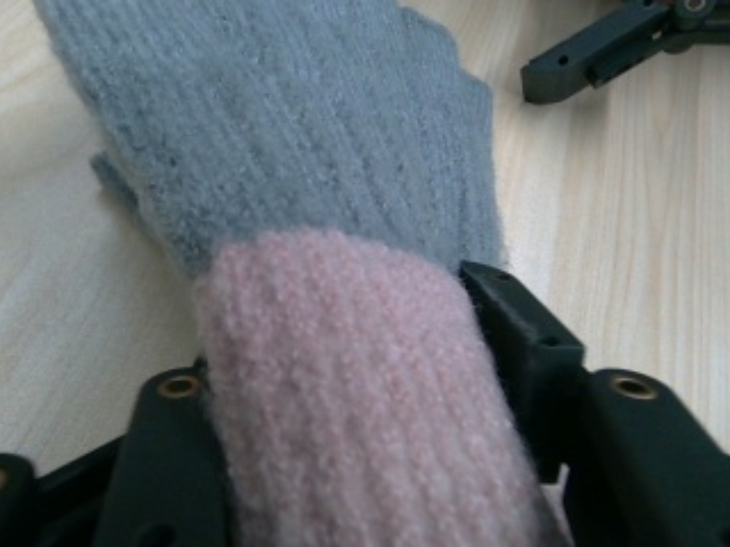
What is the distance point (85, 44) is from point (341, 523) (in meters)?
0.084

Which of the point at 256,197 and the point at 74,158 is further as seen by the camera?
the point at 74,158

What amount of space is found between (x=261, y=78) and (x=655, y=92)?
0.188m

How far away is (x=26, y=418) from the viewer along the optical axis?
9.1 cm

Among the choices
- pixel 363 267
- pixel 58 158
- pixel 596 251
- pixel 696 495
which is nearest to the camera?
pixel 696 495

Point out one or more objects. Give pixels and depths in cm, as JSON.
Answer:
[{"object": "knitted glove", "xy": [304, 147], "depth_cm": 8.6}, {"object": "fuzzy pink cuff", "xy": [361, 386], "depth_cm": 6.3}]

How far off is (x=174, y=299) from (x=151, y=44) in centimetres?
5.3

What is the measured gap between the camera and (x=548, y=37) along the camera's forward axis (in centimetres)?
20.2

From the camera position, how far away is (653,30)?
15.4cm

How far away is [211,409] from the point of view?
2.57 inches

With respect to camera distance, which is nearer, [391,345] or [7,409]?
[391,345]

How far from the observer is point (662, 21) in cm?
15.2

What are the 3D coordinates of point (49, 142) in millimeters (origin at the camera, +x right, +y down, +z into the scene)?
(-76, -32, 113)

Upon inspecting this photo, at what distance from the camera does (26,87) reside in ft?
0.382

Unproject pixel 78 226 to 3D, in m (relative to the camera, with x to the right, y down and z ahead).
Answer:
(-0.065, -0.011, 0.108)

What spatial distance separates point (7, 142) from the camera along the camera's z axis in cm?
11.0

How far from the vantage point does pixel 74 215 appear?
0.109 m

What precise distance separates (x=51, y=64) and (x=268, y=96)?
0.246 ft
